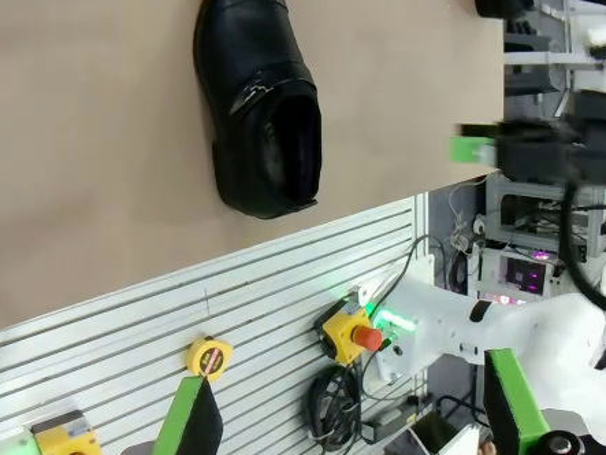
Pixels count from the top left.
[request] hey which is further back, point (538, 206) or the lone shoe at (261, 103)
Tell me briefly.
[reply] That would be point (538, 206).
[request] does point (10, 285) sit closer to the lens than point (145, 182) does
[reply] Yes
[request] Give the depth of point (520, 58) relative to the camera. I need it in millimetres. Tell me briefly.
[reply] Somewhere near 2254 mm.
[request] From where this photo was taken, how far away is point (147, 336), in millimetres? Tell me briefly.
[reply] Looks like 625 mm.
